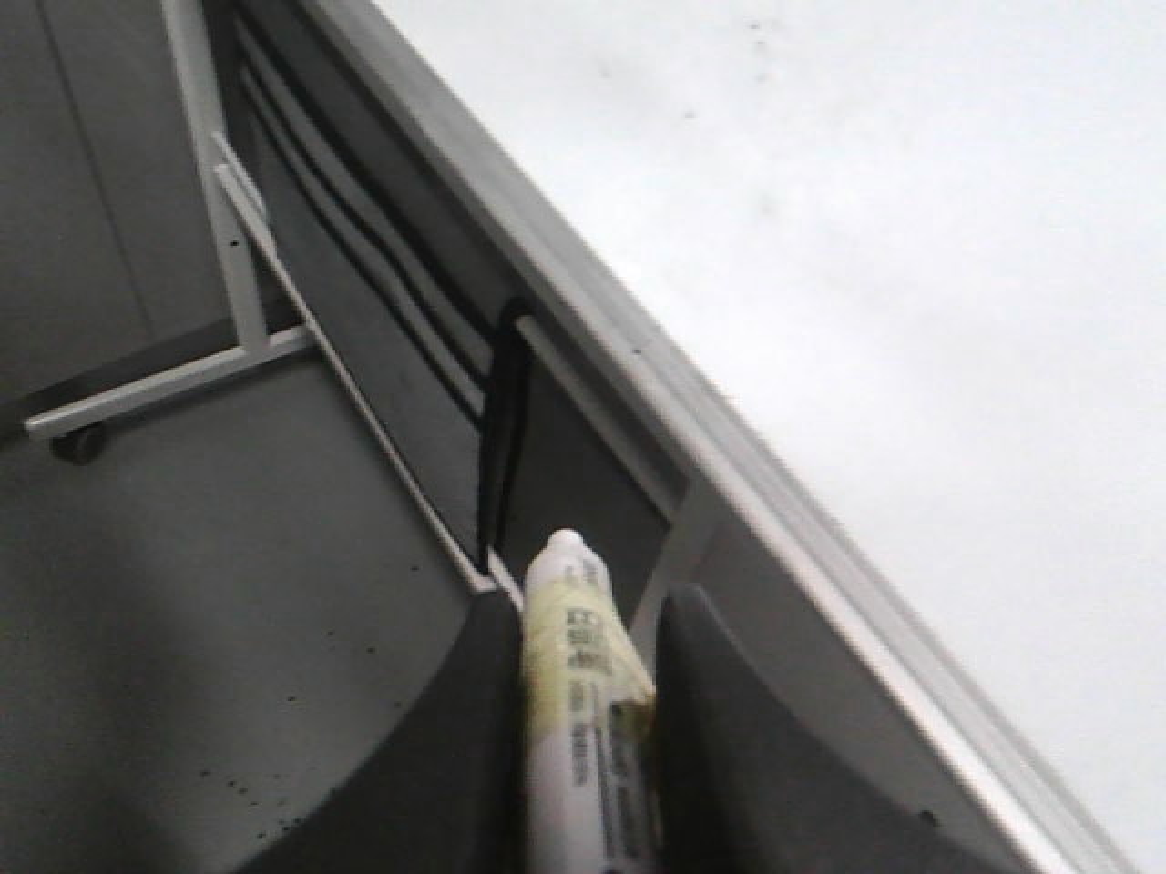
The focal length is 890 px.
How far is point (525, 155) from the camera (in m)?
0.329
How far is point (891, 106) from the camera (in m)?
0.266
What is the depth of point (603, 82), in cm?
31.7
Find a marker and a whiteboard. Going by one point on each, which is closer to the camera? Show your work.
Marker: pixel (578, 683), depth ≈ 9.8 cm
Whiteboard: pixel (875, 274), depth ≈ 26.0 cm
Compare the depths: 9.8 < 26.0
Closer: marker
